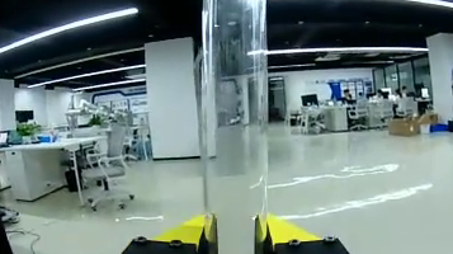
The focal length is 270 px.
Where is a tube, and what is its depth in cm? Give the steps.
Location: (232, 17)
Opposite edges: (204, 168), (267, 168)
Size in pixels = 267 − 204 = 63 px
Real size ≈ 2.1 cm
Depth = focal length × real size ÷ size in pixels = 270 × 2.1 ÷ 63 = 9.0 cm
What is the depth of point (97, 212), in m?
2.421
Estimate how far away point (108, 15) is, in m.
3.252
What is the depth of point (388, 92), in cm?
530.8
